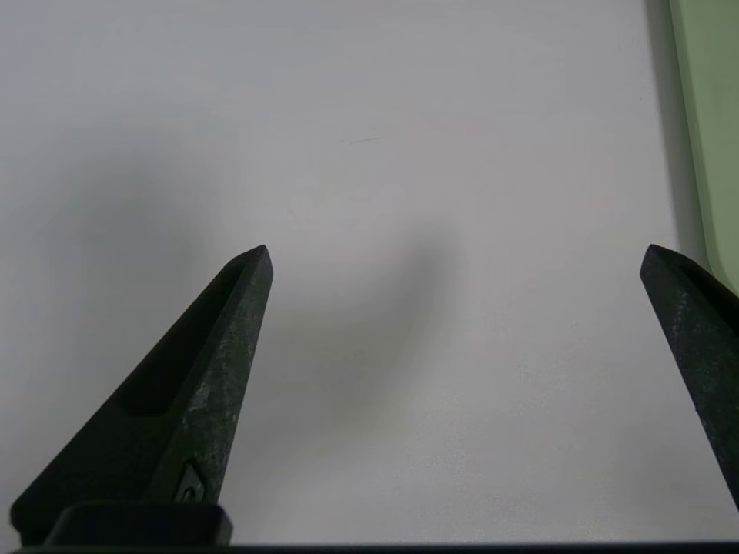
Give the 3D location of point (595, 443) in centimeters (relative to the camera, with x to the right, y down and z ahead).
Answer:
(9.5, 7.0, 20.1)

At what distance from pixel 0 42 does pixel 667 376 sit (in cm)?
34.1

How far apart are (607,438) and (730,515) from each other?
2.31 inches

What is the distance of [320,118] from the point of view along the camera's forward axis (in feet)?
0.76

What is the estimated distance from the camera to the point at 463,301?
0.21m

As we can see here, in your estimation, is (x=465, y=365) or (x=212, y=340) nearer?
(x=212, y=340)

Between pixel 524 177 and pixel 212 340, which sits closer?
pixel 212 340

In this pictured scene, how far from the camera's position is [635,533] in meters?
0.19

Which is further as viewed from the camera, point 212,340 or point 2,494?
point 2,494

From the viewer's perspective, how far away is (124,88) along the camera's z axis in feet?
0.79

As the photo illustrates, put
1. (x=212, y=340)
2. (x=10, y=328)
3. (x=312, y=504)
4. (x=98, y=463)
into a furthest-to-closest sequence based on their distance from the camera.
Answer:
(x=10, y=328)
(x=312, y=504)
(x=212, y=340)
(x=98, y=463)

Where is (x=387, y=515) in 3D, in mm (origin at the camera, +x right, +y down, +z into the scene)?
(8, 97, 202)

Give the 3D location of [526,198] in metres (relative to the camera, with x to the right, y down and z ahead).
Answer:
(0.071, -0.036, 0.219)

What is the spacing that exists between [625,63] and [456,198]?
0.352ft

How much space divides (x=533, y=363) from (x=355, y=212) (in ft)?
0.33

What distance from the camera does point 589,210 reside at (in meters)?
0.22

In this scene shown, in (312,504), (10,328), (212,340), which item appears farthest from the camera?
(10,328)

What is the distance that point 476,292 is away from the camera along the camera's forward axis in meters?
0.21

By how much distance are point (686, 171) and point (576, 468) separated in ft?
0.47

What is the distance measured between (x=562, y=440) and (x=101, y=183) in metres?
0.23

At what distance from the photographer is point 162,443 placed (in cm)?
7.1

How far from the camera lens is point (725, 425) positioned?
82 millimetres

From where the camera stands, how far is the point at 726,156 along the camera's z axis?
0.703 feet
